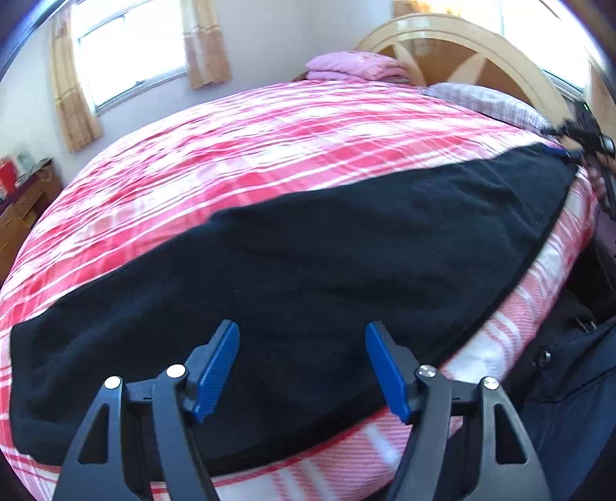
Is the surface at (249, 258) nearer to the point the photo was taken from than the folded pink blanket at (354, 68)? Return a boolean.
True

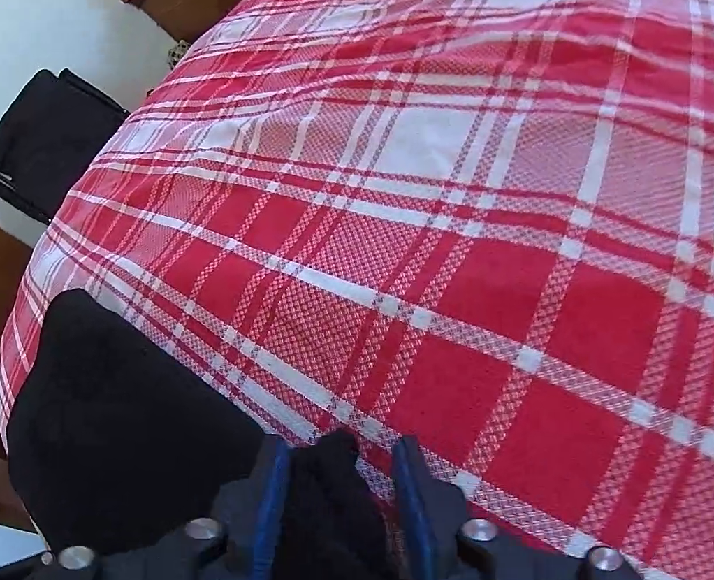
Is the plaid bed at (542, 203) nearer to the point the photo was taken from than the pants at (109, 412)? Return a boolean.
True

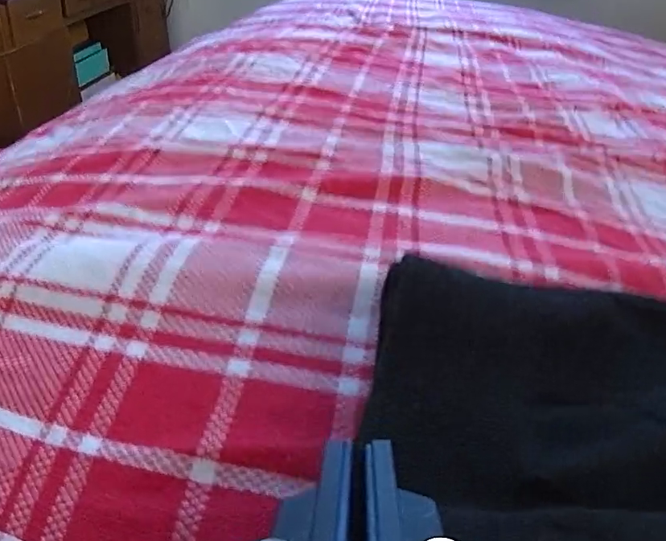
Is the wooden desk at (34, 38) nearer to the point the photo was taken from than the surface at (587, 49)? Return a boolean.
False

